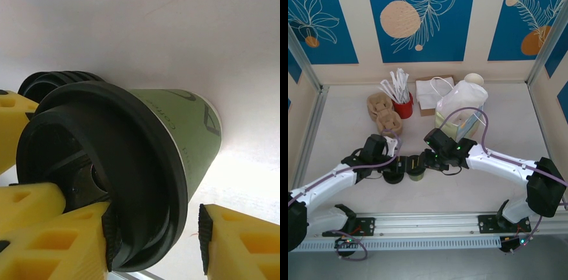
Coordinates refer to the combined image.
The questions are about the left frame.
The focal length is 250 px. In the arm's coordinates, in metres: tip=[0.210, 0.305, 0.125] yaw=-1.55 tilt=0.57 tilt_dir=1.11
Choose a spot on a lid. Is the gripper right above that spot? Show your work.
Lid: at (110, 151)
Where the gripper would land: (158, 215)
Offset right in the image ≈ -0.011 m
Offset up in the image ≈ 0.026 m
Image right, in the arm's axes = (cos(yaw), sin(yaw)) = (cos(-1.55), sin(-1.55)) = (0.021, -1.000)
Image up, in the arm's axes = (-sin(yaw), cos(yaw)) = (1.000, 0.021)
Move = offset right × image right + offset up × image up = -0.011 × (0.021, -1.000) + 0.026 × (1.000, 0.021) = (0.026, 0.012) m
Target = tip + move = (0.210, 0.305) + (0.026, 0.012) = (0.236, 0.317) m
Distance to move = √(0.026² + 0.012²) = 0.029 m
Lined up (within 0.02 m)? 0.029 ≥ 0.02, so no
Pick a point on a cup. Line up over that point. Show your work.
Cup: at (188, 131)
Where the gripper would land: (158, 215)
Offset right in the image ≈ -0.002 m
Offset up in the image ≈ 0.025 m
Image right, in the arm's axes = (cos(yaw), sin(yaw)) = (cos(-1.55), sin(-1.55)) = (0.021, -1.000)
Image up, in the arm's axes = (-sin(yaw), cos(yaw)) = (1.000, 0.021)
Move = offset right × image right + offset up × image up = -0.002 × (0.021, -1.000) + 0.025 × (1.000, 0.021) = (0.025, 0.003) m
Target = tip + move = (0.210, 0.305) + (0.025, 0.003) = (0.235, 0.308) m
Distance to move = √(0.025² + 0.003²) = 0.025 m
Lined up already (within 0.02 m)? 0.025 ≥ 0.02, so no
